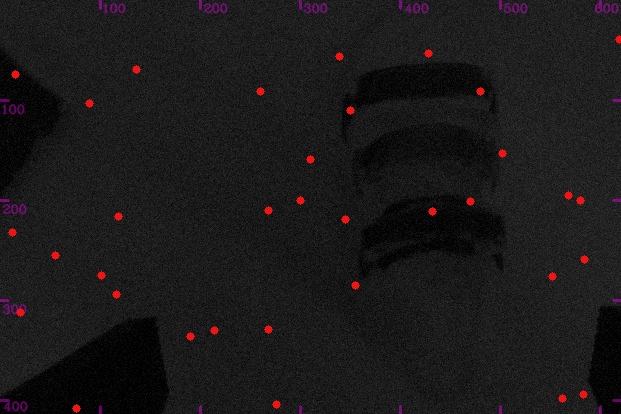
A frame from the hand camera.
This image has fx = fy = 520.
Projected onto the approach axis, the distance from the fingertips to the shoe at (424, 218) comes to 3.3 centimetres.
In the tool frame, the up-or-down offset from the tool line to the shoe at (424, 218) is 1.9 centimetres up.
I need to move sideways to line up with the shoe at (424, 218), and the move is 1.0 centimetres right.
